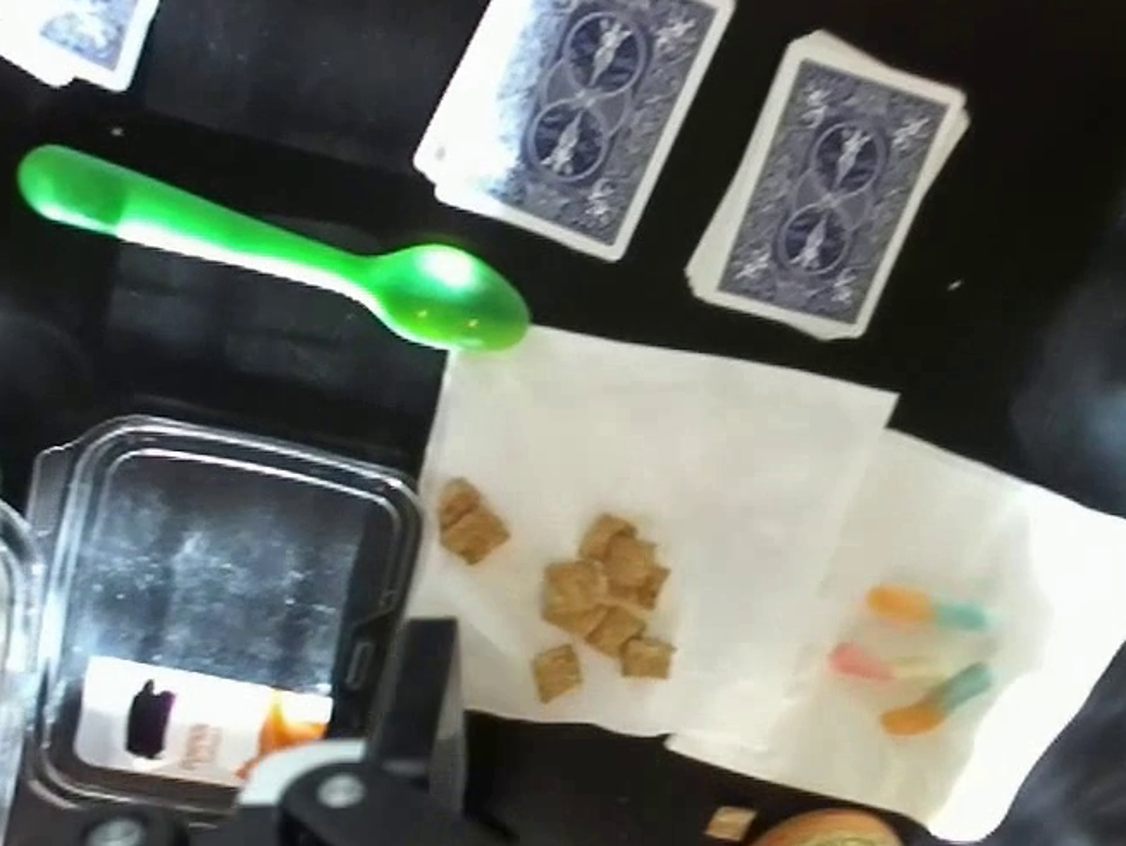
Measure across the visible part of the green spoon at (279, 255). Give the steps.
Actual span ≈ 16.1 cm
Edges: (19, 188), (529, 319)
Apparent span = sqrt((529 - 19)^2 + (319 - 188)^2) = 527 px
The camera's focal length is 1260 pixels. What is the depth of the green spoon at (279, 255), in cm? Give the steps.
Depth = focal length * actual span / apparent span = 1260 * 16.1 / 527 = 38.5 cm
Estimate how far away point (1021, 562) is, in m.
0.518
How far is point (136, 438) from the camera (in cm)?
42.7
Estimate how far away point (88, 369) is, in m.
0.415
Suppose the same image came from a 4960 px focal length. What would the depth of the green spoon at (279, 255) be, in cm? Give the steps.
Depth = focal length * actual span / apparent span = 4960 * 16.1 / 527 = 151.5 cm
